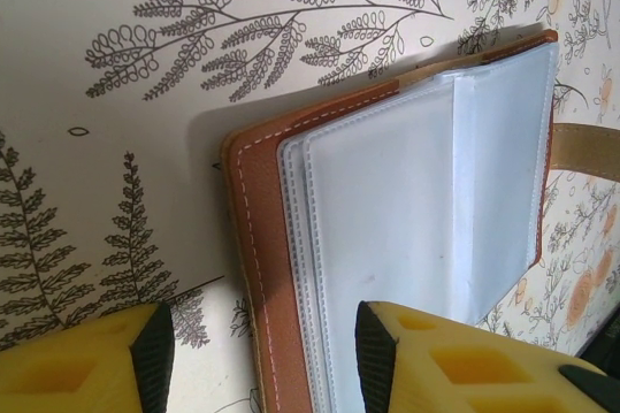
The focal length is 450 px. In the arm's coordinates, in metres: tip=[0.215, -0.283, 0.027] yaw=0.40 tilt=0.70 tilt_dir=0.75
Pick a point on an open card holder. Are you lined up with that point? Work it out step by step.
Open card holder: pixel (402, 215)
Going straight down, the gripper lands at: (247, 310)
Error right in the image ≈ 0.053 m
Error up in the image ≈ 0.010 m
Image right, in the arm's axes = (cos(yaw), sin(yaw)) = (cos(0.40), sin(0.40)) = (0.921, 0.389)
Image up, in the arm's axes = (-sin(yaw), cos(yaw)) = (-0.389, 0.921)
Move = error right × image right + error up × image up = 0.053 × (0.921, 0.389) + 0.010 × (-0.389, 0.921) = (0.045, 0.030) m
New position = tip + move = (0.215, -0.283) + (0.045, 0.030) = (0.260, -0.253) m
Length of the move = √(0.045² + 0.030²) = 0.054 m
Lined up (within 0.02 m)? 0.054 ≥ 0.02, so no
